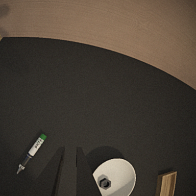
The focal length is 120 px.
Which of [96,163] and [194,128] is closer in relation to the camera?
[96,163]

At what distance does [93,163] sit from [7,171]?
0.877ft

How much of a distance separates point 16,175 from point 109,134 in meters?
0.323

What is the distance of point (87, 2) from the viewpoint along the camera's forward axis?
0.333 metres

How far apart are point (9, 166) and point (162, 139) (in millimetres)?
584

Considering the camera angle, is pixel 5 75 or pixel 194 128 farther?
pixel 194 128

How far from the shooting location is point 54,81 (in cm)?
38.2

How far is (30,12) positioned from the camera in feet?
1.092

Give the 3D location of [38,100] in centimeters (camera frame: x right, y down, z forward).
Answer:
(-18.8, 0.6, 33.6)

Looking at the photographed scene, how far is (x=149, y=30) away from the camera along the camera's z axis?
1.418 feet

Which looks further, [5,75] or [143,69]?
[143,69]

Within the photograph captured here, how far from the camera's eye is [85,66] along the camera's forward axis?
45.5 centimetres

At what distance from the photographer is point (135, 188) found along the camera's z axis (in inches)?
12.24

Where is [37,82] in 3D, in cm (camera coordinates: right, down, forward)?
(-20.8, -5.8, 36.0)

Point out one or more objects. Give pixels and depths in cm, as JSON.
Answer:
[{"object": "marker", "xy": [31, 152], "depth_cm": 24.9}, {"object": "bowl", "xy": [118, 178], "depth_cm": 30.6}, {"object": "tray", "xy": [165, 192], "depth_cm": 33.1}, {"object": "nut", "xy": [107, 185], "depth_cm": 28.1}]

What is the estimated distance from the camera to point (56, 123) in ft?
1.066

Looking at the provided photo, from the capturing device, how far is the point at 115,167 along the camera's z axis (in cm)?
31.6

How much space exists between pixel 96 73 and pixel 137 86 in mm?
198
